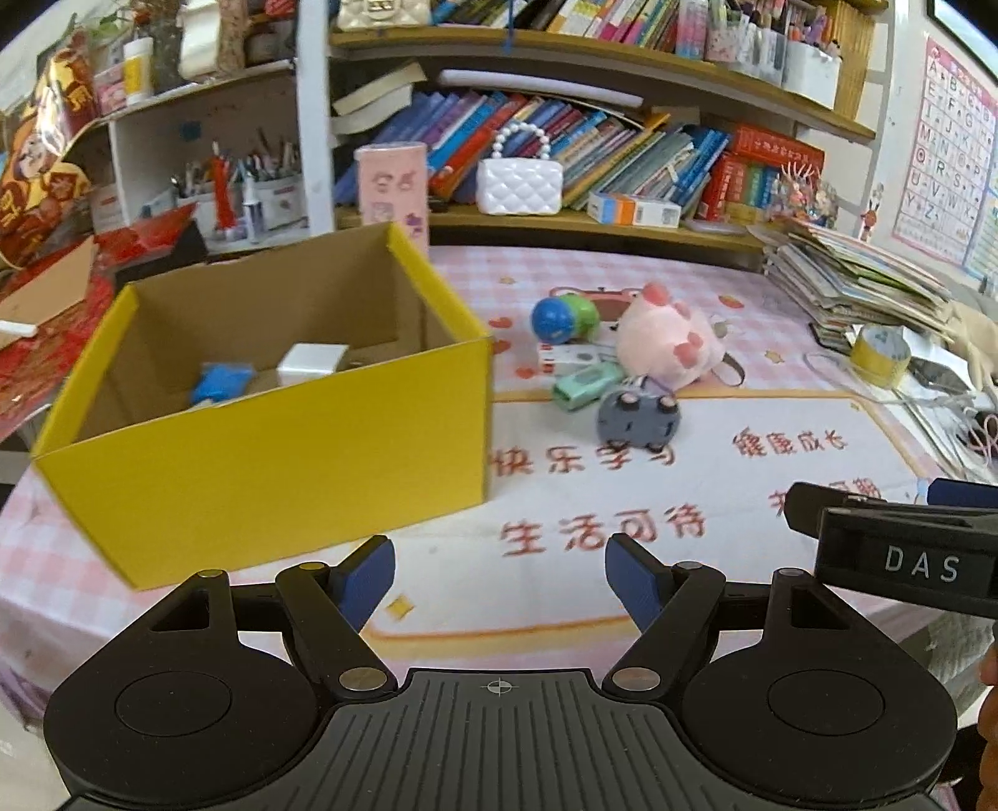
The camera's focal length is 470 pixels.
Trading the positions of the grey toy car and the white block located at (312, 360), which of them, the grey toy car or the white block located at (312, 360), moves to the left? the grey toy car
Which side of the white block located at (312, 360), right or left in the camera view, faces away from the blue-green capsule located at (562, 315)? left
